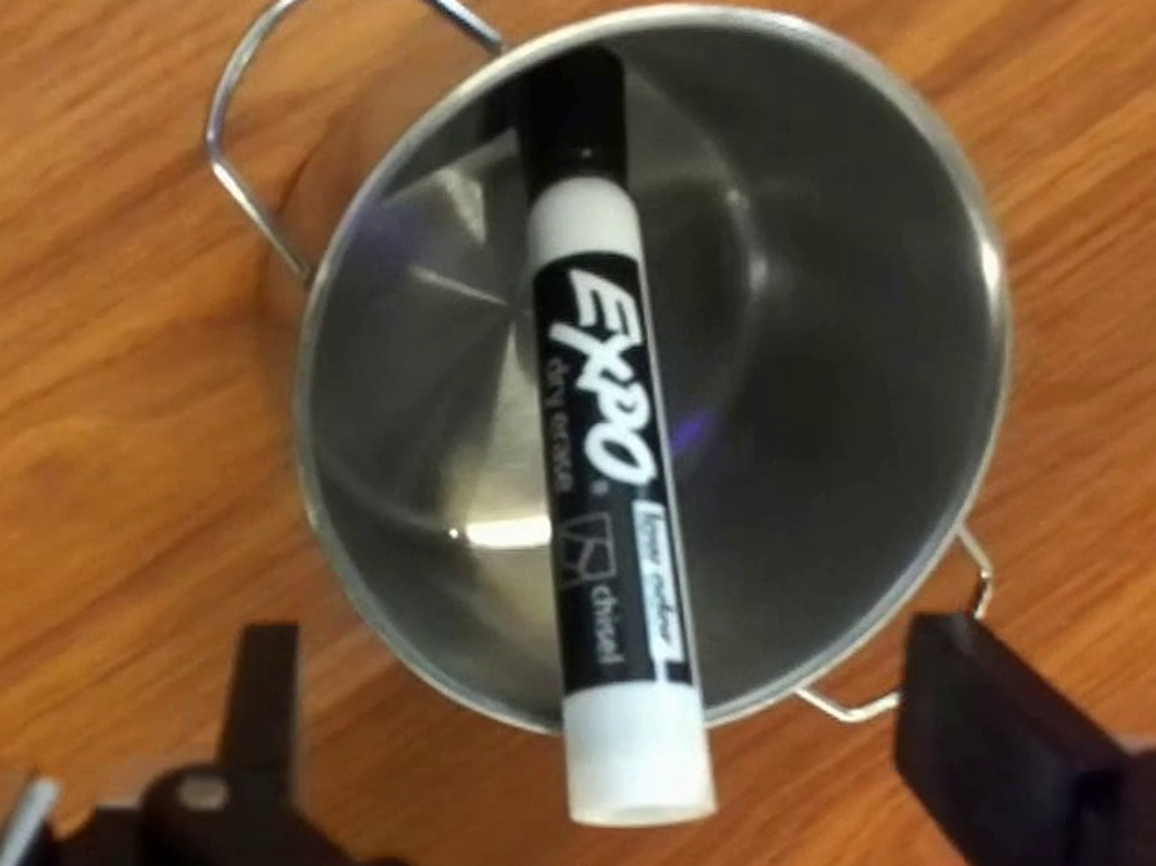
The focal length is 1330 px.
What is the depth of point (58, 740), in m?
0.241
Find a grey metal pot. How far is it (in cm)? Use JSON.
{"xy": [831, 304], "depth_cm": 20.3}
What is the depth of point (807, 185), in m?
0.194
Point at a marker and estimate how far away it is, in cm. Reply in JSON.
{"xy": [623, 599], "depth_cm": 16.6}
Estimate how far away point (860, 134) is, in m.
0.167
